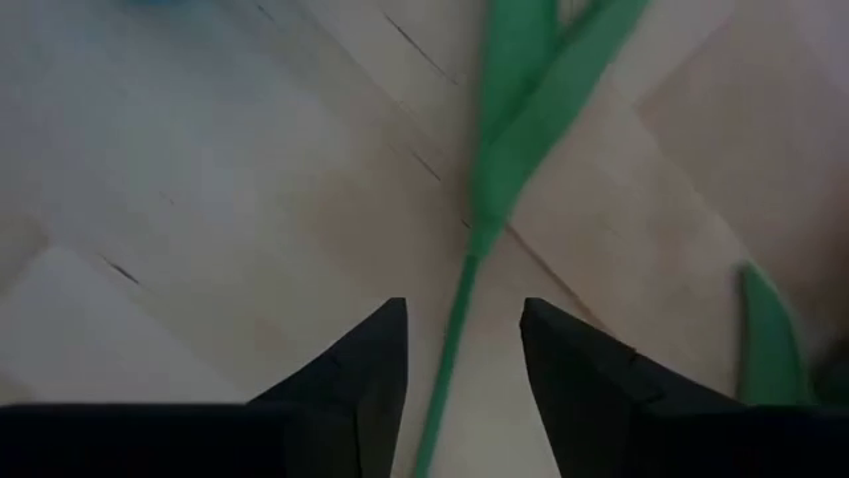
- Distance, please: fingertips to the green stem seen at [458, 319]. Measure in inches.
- About 0.5in.
